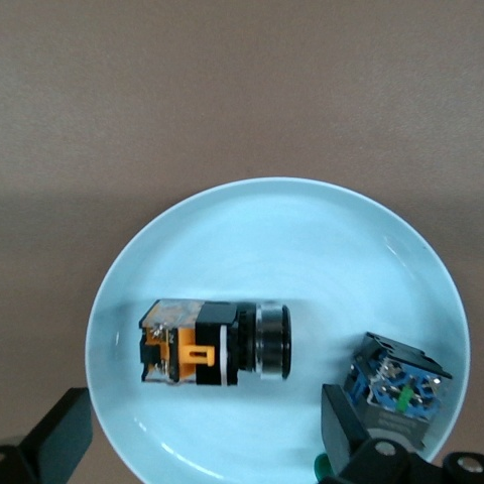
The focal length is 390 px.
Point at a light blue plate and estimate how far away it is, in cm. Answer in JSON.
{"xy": [305, 244], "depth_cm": 19.4}
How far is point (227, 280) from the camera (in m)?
0.201
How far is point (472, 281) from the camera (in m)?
0.197
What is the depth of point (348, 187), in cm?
19.1
